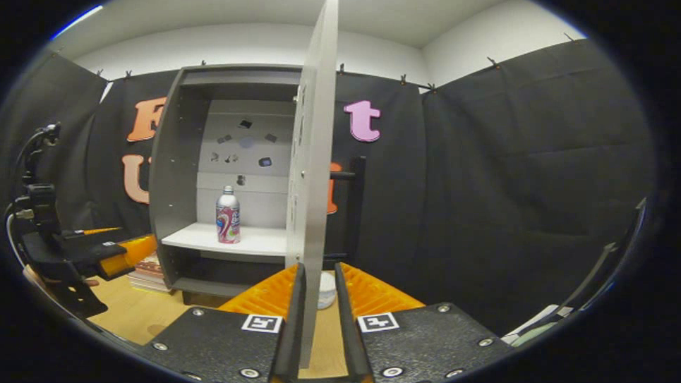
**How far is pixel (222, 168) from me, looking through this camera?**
758 millimetres

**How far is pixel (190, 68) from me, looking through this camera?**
465 millimetres

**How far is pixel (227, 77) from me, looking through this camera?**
521 millimetres

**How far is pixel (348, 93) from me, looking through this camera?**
1106 millimetres

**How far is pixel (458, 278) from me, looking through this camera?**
909 millimetres

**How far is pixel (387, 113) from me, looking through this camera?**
1143 millimetres

